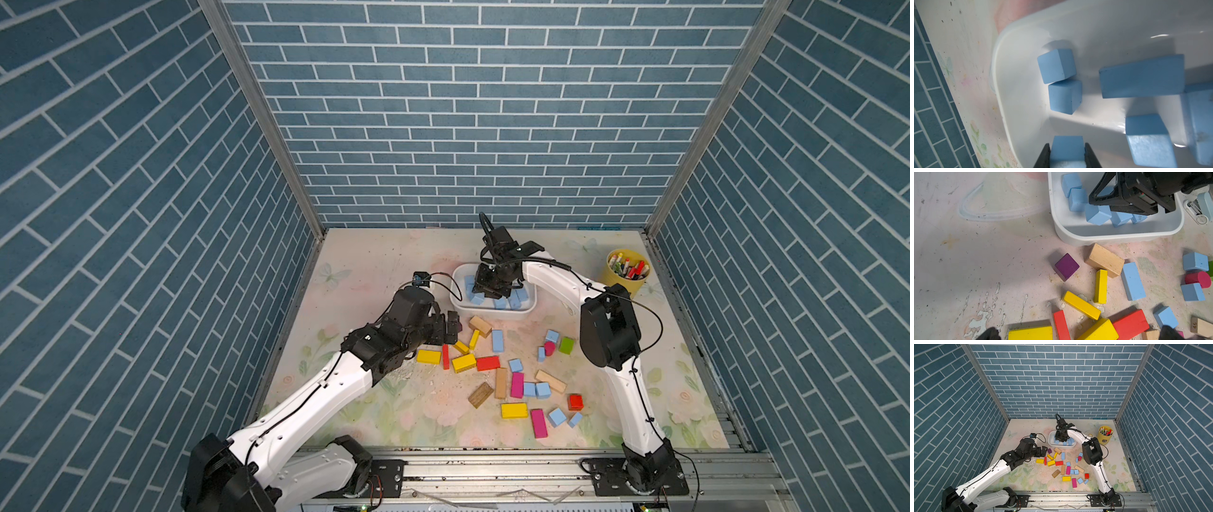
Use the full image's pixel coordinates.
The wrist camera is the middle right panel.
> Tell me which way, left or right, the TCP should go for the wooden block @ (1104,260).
right
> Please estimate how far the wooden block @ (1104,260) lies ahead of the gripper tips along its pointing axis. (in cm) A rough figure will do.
17 cm
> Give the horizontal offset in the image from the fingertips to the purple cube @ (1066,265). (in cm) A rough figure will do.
2 cm left
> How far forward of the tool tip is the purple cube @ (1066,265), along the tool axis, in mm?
150 mm
